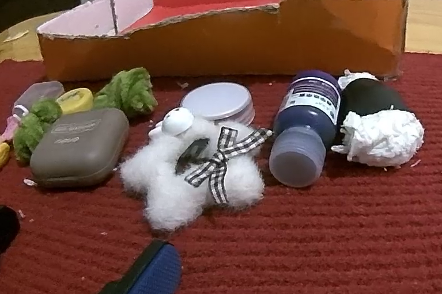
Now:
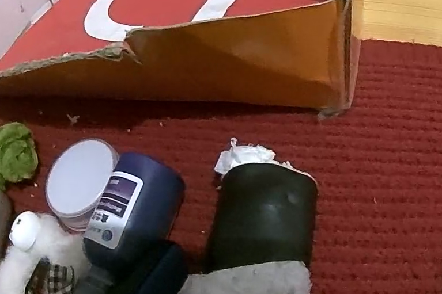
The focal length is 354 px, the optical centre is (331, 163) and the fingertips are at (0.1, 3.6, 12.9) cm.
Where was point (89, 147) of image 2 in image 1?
[220, 86]
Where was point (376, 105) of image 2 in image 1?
[412, 76]
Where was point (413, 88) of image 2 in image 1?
[431, 70]
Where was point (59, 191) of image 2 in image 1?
[197, 106]
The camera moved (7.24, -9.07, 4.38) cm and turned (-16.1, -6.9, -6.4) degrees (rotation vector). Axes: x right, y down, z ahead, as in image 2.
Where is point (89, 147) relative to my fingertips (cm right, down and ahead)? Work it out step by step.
In image 1: (220, 86)
Lens distortion: too large to triangulate
Estimated depth ≈ 12.4 cm
Right of the camera ≈ -10.3 cm
Down from the camera ≈ -0.7 cm
From the fingertips = (right, down, depth) − fingertips = (-10.3, -0.7, 12.4) − (0.1, 3.6, 12.9) = (-10.4, -4.3, -0.5) cm
Would the fingertips close on that exact spot? no
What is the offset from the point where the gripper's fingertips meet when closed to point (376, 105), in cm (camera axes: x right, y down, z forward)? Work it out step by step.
In image 1: (412, 76)
Lens distortion: small
Without the rotation = (412, 76) rotated by (16.1, 6.9, 6.4) degrees = (488, -32)
Shift in y = -32 − 105 = -137 px
Pixels from centre = -32 − 163 = -195 px
Depth = (focal length × move down − pixels from centre × move ahead) / shift = (354 × (-9.07) − (-195) × 4.38) / (-137) = (-3210.78 − (-854.1)) / (-137) = -2356.68 / (-137) = 17.2 cm
Right of the camera = (x − centre x) × depth / focal length = (376 − 331) × 17.2 / 354 = 2.2 cm
Down from the camera = (y − centre y) × depth / focal length = (105 − 163) × 17.2 / 354 = -2.8 cm
From the fingertips = (right, down, depth) − fingertips = (2.2, -2.8, 17.2) − (0.1, 3.6, 12.9) = (2.1, -6.4, 4.3) cm
Would the fingertips close on that exact spot? no
